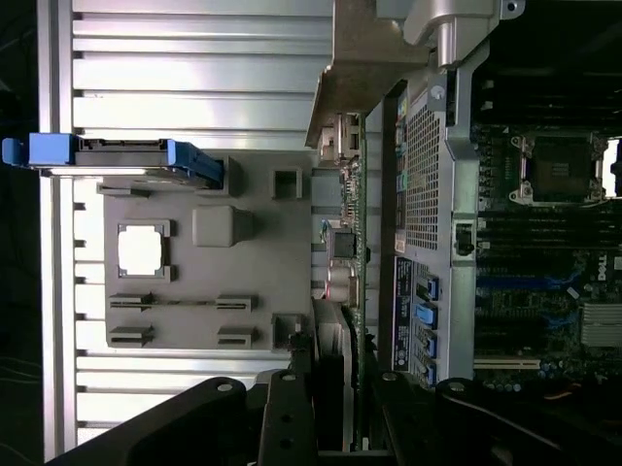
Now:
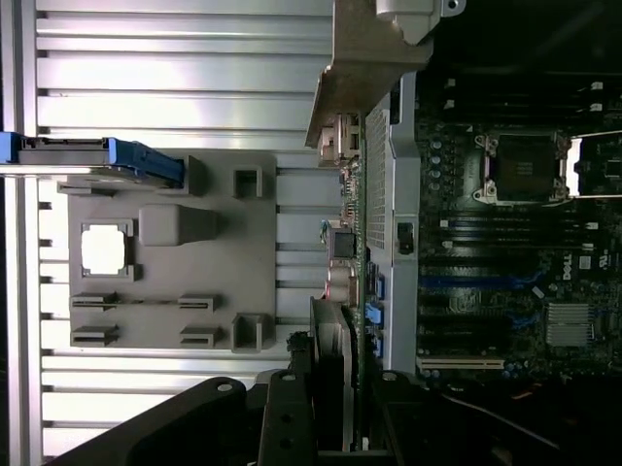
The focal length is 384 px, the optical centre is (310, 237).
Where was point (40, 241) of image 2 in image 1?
[75, 241]
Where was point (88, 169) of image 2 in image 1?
[144, 170]
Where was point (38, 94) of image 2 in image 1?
[74, 95]
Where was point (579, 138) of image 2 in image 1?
[616, 139]
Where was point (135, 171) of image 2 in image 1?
[188, 172]
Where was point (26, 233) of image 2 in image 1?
[61, 234]
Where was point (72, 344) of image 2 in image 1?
[109, 344]
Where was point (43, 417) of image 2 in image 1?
[77, 418]
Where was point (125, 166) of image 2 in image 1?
[180, 167]
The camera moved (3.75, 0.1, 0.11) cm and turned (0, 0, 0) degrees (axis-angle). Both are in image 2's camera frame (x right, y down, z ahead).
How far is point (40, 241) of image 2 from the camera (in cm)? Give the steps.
Same point in image 1: (75, 241)
Lens distortion: small
With the camera's turn undone = (75, 241) rotated by (0, 0, 0) degrees = (75, 241)
Shift in x = 75 - 40 = 35 px
Pixels from centre = 75 - 310 = -235 px
Depth = (focal length × move right - pixels from centre × move ahead) / shift = (384 × 3.75 - (-235) × 0.11) / 35 = (1440 - (-25.85)) / 35 = 1465.85 / 35 = 41.9 cm
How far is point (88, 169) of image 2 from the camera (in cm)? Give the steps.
Same point in image 1: (144, 170)
Lens distortion: small
With the camera's turn undone = (144, 170) rotated by (0, 0, 0) degrees = (144, 170)
Shift in x = 144 - 88 = 56 px
Pixels from centre = 144 - 310 = -166 px
Depth = (focal length × move right - pixels from centre × move ahead) / shift = (384 × 3.75 - (-166) × 0.11) / 56 = (1440 - (-18.26)) / 56 = 1458.26 / 56 = 26.0 cm
